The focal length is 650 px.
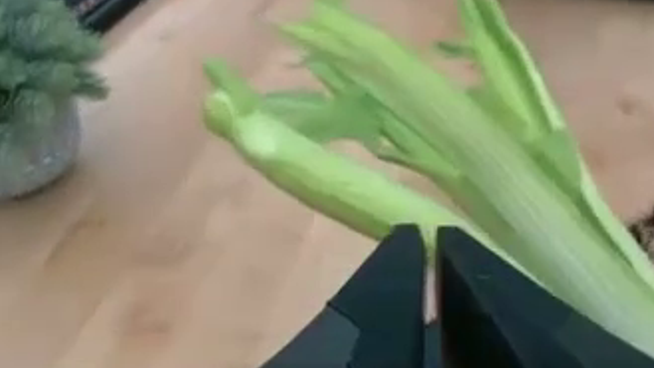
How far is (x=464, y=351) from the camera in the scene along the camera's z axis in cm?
8.6

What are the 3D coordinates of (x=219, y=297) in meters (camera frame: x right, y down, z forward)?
(-0.058, 0.062, 0.362)

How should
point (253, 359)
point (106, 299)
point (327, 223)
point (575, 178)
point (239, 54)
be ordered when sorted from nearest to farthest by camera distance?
point (575, 178) < point (253, 359) < point (106, 299) < point (327, 223) < point (239, 54)

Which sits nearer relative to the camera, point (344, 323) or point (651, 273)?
point (344, 323)

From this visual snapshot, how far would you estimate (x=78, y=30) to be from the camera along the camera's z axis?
0.39 m

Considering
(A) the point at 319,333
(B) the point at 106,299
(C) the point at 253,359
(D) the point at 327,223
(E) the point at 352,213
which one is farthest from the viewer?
(D) the point at 327,223

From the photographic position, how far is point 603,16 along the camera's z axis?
624 millimetres

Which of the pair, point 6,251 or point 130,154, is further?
point 130,154

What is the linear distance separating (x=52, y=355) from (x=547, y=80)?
0.42m

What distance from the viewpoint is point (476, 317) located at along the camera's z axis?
3.10 inches

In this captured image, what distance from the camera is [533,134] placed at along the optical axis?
227 millimetres

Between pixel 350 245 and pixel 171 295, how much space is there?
10.6cm

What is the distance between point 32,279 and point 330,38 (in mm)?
269

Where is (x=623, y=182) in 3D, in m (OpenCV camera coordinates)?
(0.204, -0.001, 0.431)

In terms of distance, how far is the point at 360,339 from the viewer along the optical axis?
2.72 inches

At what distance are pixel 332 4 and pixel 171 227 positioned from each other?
9.67 inches

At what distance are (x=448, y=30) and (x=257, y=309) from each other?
359mm

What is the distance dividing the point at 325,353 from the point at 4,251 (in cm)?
37.4

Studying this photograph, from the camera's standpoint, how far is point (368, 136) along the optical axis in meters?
0.20

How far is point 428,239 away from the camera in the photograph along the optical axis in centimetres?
18.0

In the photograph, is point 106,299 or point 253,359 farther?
point 106,299

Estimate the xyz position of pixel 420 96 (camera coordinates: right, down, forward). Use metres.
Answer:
(0.027, -0.025, 0.182)

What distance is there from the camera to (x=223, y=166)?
44.8 cm
